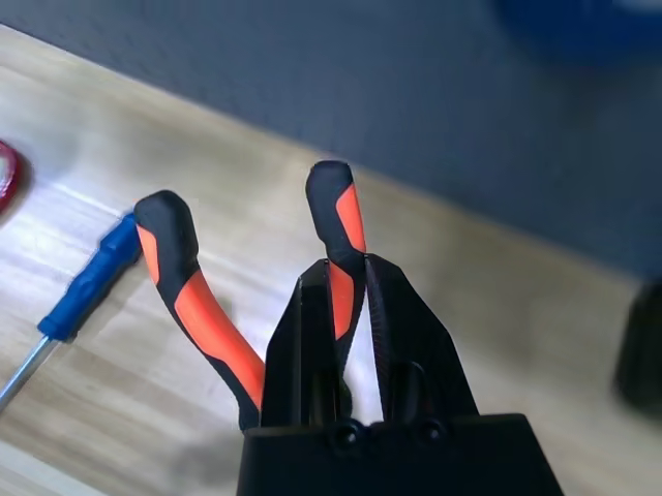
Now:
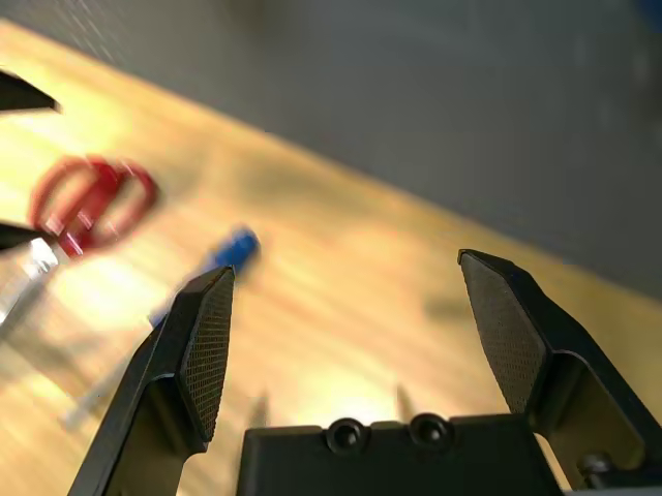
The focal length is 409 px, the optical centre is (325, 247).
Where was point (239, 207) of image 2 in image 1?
[126, 178]
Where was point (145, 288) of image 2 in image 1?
[23, 288]
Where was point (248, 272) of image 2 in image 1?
[142, 257]
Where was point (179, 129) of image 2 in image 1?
[43, 81]
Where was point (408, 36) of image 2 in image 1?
out of view
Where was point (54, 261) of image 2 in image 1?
out of view
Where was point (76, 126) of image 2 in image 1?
out of view
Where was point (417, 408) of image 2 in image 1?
hidden
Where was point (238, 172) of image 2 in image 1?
[122, 134]
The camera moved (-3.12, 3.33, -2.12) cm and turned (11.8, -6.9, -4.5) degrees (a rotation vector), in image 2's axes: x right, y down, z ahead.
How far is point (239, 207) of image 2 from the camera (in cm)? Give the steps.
Same point in image 1: (126, 178)
Lens distortion: small
Corrected for the turn = (126, 178) rotated by (-11.8, 6.9, 4.5) degrees = (189, 252)
Parallax in x = 189 - 239 = -50 px
Pixels from centre = 189 - 325 = -136 px
Depth = (focal length × move right - pixels from centre × move ahead) / parallax = (409 × (-3.12) - (-136) × (-2.12)) / (-50) = (-1276.08 - 288.32) / (-50) = -1564.4 / (-50) = 31.3 cm
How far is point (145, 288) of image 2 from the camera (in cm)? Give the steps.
Same point in image 1: (23, 288)
Lens distortion: small
Corrected for the turn = (23, 288) rotated by (-11.8, 6.9, 4.5) degrees = (79, 348)
Parallax in x = 79 - 145 = -66 px
Pixels from centre = 79 - 325 = -246 px
Depth = (focal length × move right - pixels from centre × move ahead) / parallax = (409 × (-3.12) - (-246) × (-2.12)) / (-66) = (-1276.08 - 521.52) / (-66) = -1797.6 / (-66) = 27.2 cm
